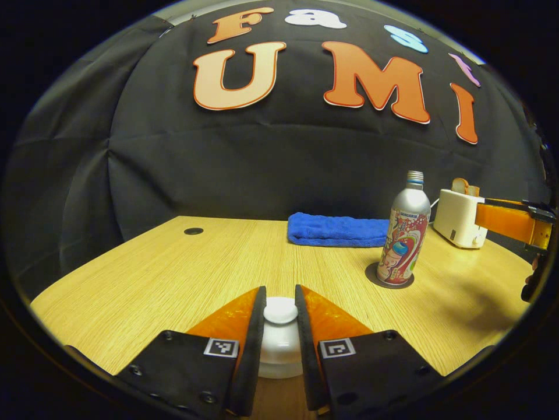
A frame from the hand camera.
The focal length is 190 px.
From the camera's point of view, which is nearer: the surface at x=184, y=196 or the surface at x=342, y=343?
the surface at x=342, y=343

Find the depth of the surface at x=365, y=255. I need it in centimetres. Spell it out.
thirty-seven centimetres

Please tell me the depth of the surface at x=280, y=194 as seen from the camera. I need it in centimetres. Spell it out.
fifty-five centimetres

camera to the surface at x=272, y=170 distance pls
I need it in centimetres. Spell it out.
fifty-two centimetres

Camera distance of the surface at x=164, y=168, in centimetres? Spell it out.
forty-eight centimetres

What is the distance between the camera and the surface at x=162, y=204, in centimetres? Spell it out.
fifty-three centimetres

